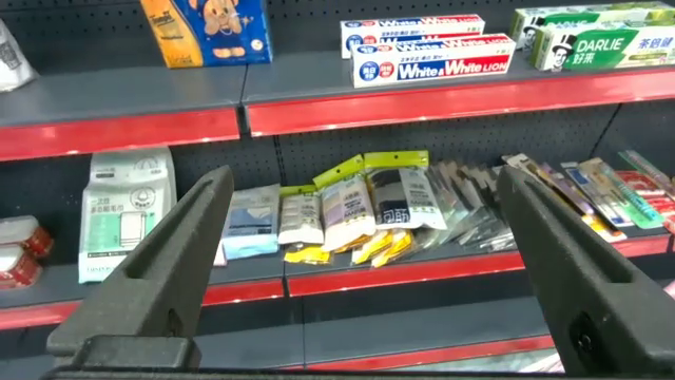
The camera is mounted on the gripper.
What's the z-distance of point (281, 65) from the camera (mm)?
510 millimeters

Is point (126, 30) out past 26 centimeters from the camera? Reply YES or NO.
YES

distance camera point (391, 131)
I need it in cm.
83 centimeters

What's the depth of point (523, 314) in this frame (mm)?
998 millimeters

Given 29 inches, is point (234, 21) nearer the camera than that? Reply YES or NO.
YES

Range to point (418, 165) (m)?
0.83 meters

